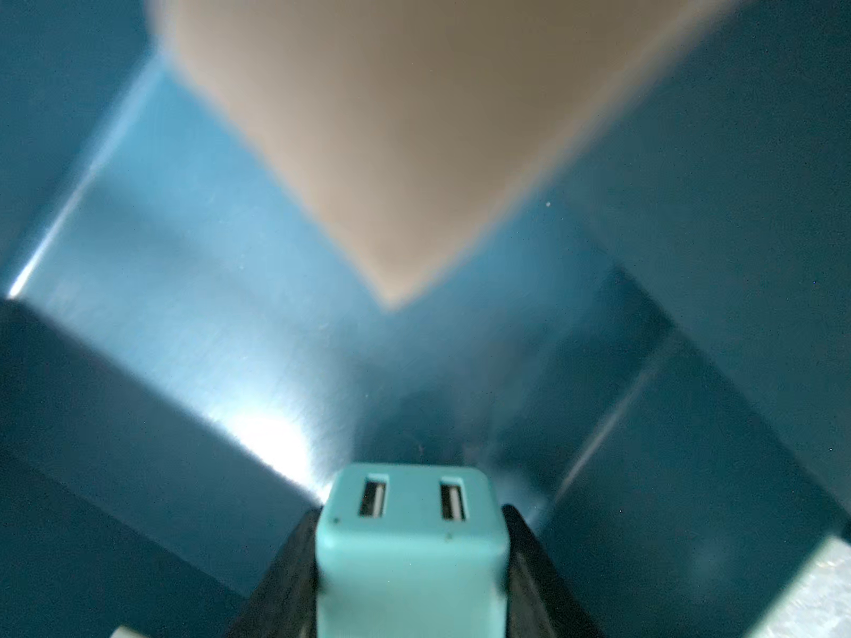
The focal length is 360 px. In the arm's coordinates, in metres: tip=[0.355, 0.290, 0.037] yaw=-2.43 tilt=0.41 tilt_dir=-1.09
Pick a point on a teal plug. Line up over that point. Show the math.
Teal plug: pixel (410, 526)
Where the gripper would land: (411, 521)
Offset right in the picture ≈ -0.002 m
Offset up in the picture ≈ 0.014 m
Picture right, in the arm's axes = (cos(yaw), sin(yaw)) = (cos(-2.43), sin(-2.43)) = (-0.757, -0.653)
Picture up, in the arm's axes = (-sin(yaw), cos(yaw)) = (0.653, -0.757)
Move = offset right × picture right + offset up × picture up = -0.002 × (-0.757, -0.653) + 0.014 × (0.653, -0.757) = (0.011, -0.009) m
Target = tip + move = (0.355, 0.290) + (0.011, -0.009) = (0.366, 0.281) m
Distance to move = √(0.011² + (-0.009)²) = 0.014 m
Already lined up (within 0.02 m)? 0.014 < 0.02, so yes
